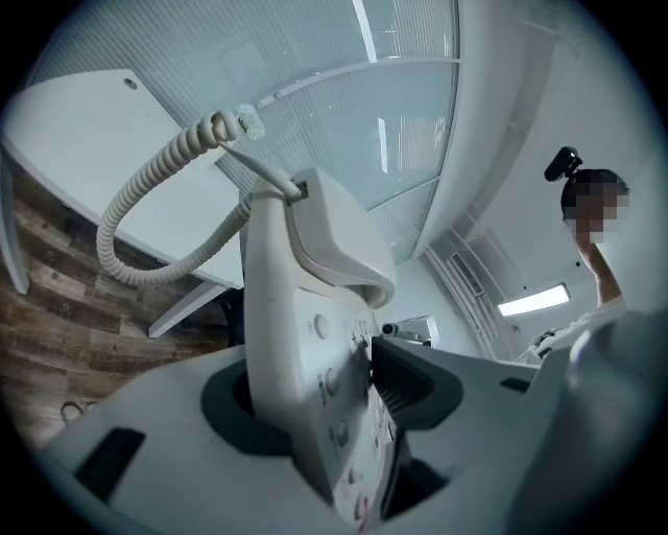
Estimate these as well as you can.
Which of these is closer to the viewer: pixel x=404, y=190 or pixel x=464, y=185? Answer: pixel x=404, y=190
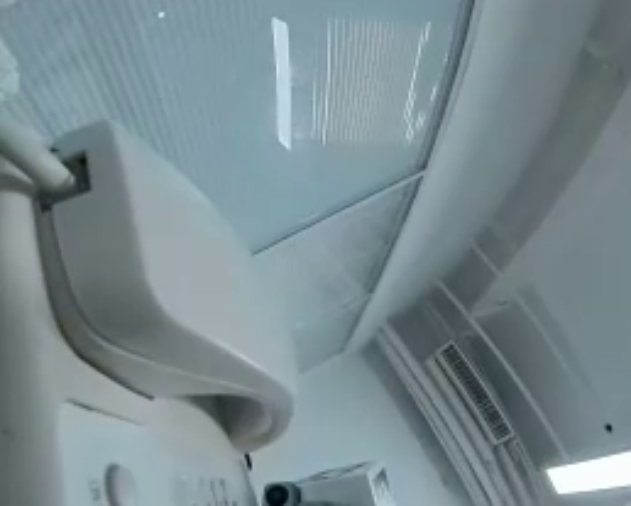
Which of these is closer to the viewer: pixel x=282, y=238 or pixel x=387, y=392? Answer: pixel x=282, y=238
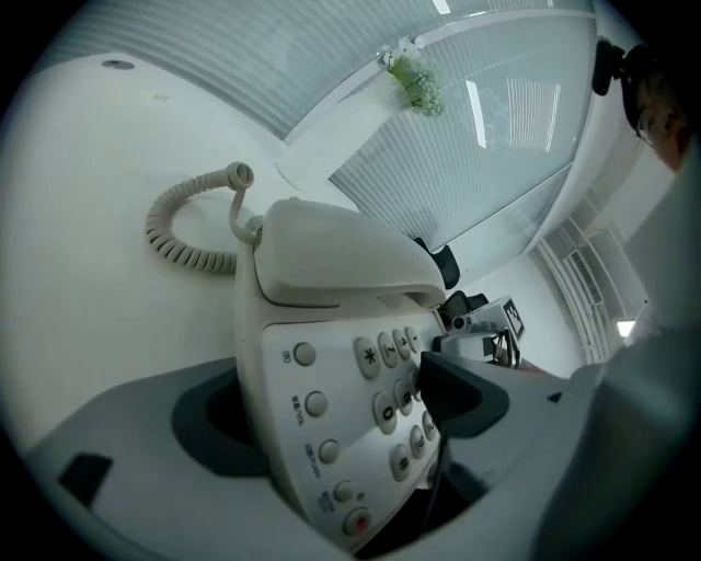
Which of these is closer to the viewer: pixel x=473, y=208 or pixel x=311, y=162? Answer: pixel x=311, y=162
